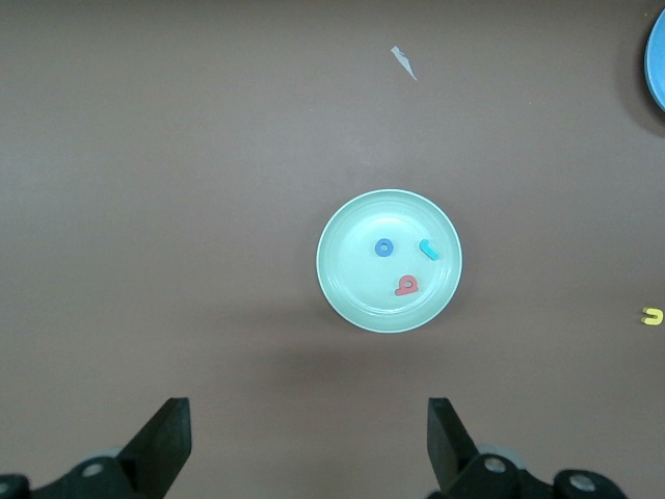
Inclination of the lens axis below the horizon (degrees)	85°
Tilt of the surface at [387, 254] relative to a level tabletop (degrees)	4°
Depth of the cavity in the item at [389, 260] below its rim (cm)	2.0 cm
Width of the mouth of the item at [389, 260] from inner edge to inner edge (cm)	18.5 cm
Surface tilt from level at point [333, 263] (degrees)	25°
